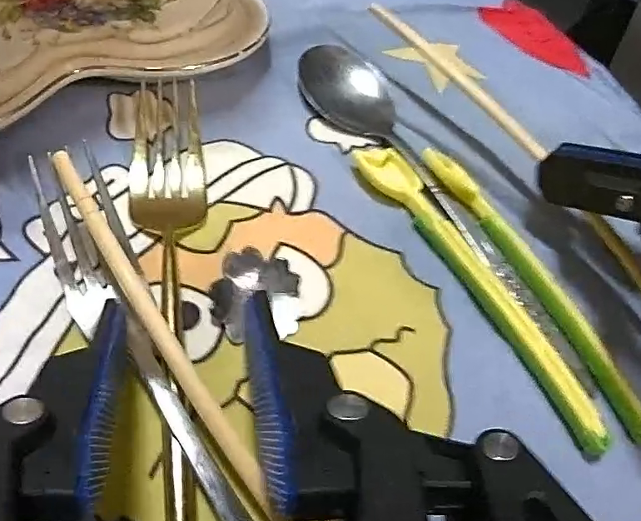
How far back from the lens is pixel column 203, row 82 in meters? 0.204 m
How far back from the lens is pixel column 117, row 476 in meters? 0.114 m
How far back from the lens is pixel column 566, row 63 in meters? 0.283 m
